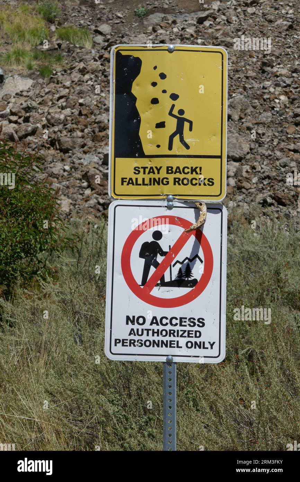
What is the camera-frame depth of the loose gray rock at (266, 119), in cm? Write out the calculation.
Opposite edges: (258, 118), (272, 118)
Actual size across the view ≈ 31.6 cm
Apparent size = 272 - 258 = 14 px
Focal length ≈ 450 px
Distance = focal length × actual size / apparent size = 450 × 31.6 / 14 = 1015.7 cm
